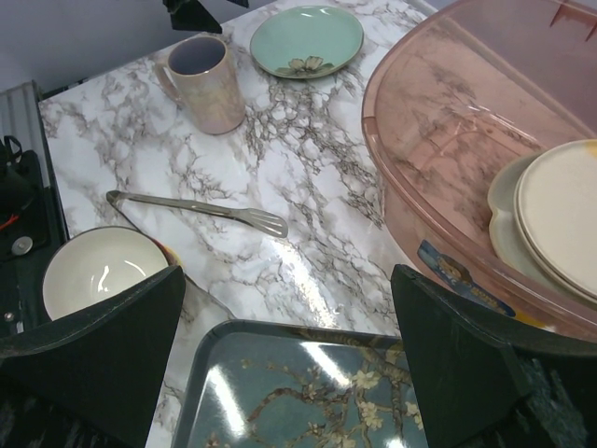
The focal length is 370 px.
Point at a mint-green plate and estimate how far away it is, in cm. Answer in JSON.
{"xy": [305, 42], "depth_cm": 65.8}
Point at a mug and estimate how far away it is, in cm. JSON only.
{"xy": [200, 64], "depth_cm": 53.8}
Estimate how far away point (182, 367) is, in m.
0.415
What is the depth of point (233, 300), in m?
0.446
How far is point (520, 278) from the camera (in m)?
0.267
